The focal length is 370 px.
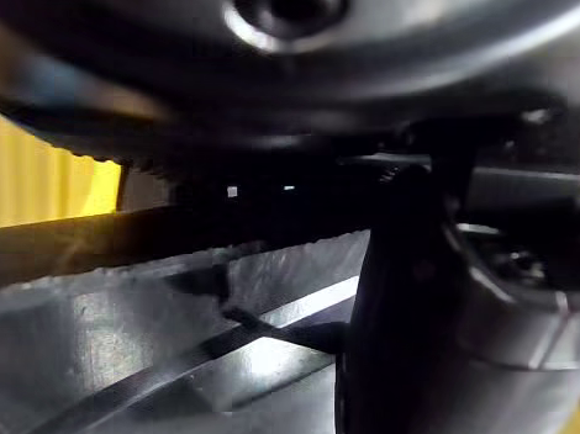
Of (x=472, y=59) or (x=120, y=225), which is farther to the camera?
(x=120, y=225)

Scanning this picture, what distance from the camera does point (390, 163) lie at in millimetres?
71

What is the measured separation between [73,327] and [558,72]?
0.276 ft

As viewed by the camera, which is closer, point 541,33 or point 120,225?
point 541,33

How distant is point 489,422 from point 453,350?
0.58 inches

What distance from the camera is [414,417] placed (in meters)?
0.061

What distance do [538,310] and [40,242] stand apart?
0.079 m

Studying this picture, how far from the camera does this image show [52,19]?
4.4 centimetres

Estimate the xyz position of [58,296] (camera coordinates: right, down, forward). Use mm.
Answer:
(-38, 13, 59)

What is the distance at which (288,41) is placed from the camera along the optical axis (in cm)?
4.6

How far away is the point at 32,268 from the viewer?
6.0 cm

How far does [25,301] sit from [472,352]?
6.8cm

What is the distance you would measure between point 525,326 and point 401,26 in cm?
3.9

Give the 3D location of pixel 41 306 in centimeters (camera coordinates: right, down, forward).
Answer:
(-4.3, 1.6, 6.2)

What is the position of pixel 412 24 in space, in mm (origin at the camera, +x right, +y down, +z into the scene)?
(14, -21, 44)

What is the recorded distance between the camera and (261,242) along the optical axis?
0.246ft

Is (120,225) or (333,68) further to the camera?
(120,225)

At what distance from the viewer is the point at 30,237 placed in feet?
0.219

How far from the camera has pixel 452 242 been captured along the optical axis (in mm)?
51

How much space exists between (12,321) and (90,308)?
1.3 centimetres

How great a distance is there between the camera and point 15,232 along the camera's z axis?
68mm
